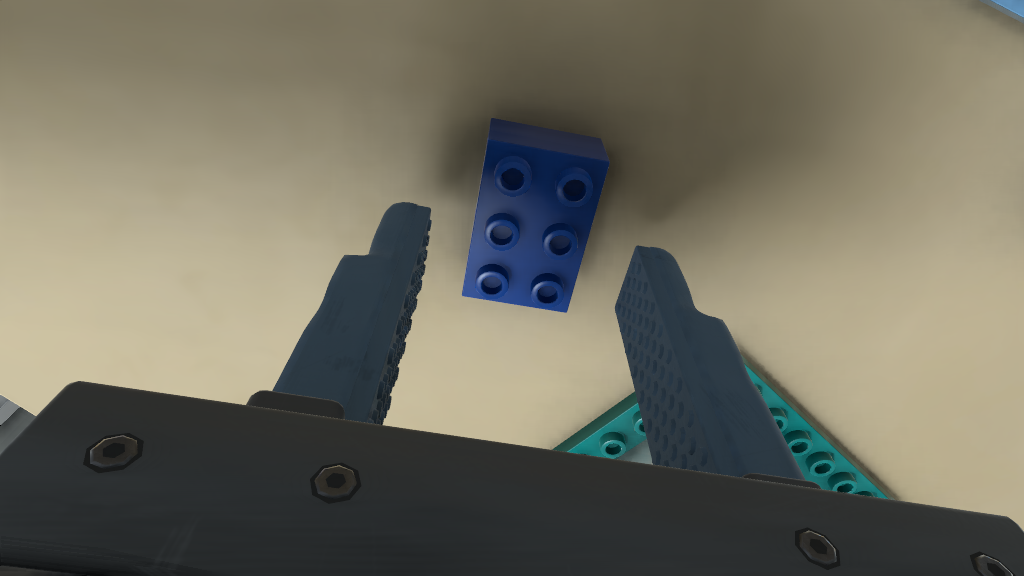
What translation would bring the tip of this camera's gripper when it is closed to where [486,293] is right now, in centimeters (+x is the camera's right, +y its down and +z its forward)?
(-1.1, 0.9, 1.5)

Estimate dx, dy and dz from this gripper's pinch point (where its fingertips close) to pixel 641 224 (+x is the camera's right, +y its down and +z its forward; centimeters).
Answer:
(3.6, -1.2, 2.9)

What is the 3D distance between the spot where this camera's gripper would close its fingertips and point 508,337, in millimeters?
58

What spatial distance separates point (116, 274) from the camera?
0.631 feet

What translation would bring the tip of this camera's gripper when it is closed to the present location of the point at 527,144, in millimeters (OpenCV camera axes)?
(0, -29, -2)

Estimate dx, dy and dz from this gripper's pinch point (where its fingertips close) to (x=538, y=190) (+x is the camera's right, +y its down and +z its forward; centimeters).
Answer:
(0.3, -1.8, 0.3)

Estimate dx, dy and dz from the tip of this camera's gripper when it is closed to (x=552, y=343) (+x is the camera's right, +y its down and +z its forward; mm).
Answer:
(10, 27, 53)

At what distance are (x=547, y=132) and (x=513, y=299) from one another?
4.8 centimetres

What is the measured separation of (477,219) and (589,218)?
3.0 cm

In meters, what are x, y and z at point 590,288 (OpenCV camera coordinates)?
(0.026, 0.000, 0.194)

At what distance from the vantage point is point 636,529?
60mm

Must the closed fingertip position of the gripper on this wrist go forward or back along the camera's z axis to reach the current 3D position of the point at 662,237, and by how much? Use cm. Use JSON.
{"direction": "forward", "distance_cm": 3.1}

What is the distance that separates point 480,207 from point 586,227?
0.096 feet

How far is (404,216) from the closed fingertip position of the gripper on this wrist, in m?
0.034

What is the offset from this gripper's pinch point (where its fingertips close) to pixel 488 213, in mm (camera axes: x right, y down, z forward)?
(-10, -13, 6)

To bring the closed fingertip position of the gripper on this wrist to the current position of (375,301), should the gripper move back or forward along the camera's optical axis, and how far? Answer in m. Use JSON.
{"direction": "back", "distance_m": 0.047}

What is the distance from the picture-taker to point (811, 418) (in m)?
0.223

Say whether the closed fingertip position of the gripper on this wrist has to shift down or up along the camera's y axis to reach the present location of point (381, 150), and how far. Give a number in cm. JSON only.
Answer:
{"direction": "up", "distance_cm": 3.2}

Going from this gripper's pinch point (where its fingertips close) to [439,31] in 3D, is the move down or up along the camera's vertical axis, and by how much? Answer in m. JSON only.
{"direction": "up", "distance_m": 0.059}

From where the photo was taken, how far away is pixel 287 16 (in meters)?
0.151
